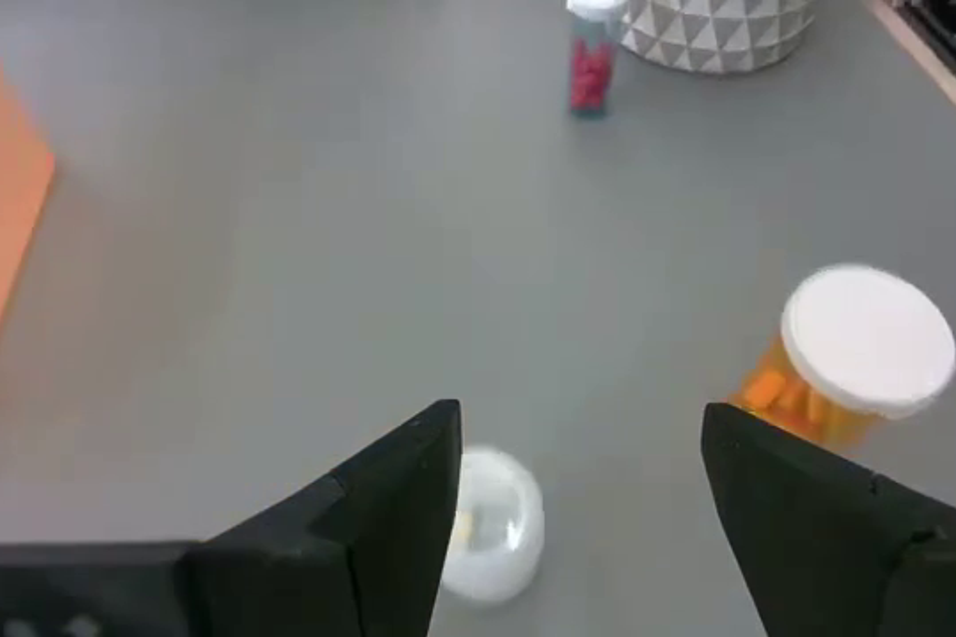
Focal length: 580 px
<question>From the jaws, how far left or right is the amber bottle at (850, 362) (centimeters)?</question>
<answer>right by 7.7 cm</answer>
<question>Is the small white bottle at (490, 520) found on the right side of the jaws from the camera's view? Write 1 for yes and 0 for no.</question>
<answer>0</answer>
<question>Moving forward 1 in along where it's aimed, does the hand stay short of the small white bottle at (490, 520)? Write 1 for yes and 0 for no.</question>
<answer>0</answer>
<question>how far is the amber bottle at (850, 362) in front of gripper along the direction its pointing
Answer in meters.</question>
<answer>~0.048 m</answer>
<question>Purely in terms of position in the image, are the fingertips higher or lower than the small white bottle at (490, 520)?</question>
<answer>higher</answer>
